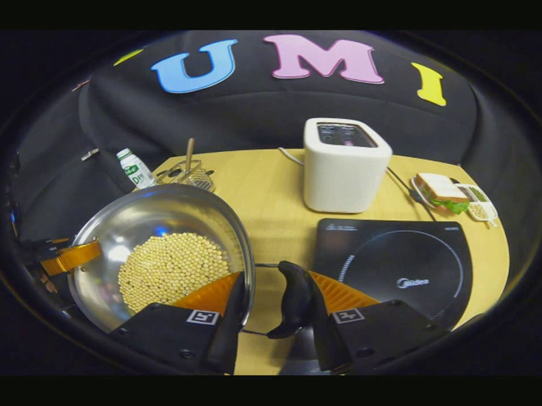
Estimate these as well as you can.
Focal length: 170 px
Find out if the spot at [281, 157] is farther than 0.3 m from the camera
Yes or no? yes
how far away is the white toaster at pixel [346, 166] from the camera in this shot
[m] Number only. 0.207
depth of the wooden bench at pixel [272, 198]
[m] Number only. 0.362
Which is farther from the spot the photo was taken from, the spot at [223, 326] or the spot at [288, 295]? spot at [288, 295]
